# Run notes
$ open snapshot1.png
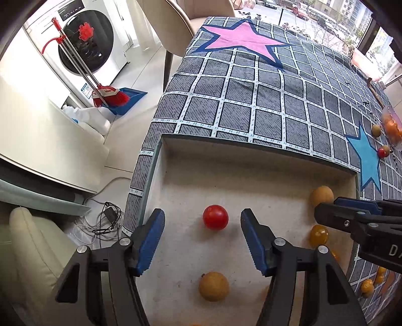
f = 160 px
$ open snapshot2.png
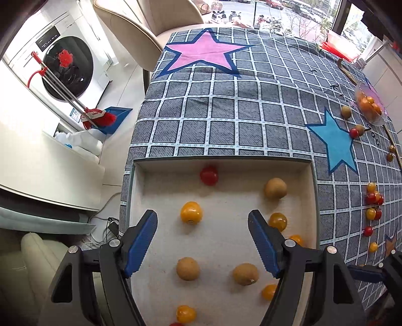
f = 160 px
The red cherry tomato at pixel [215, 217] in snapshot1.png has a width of 2.1 centimetres.
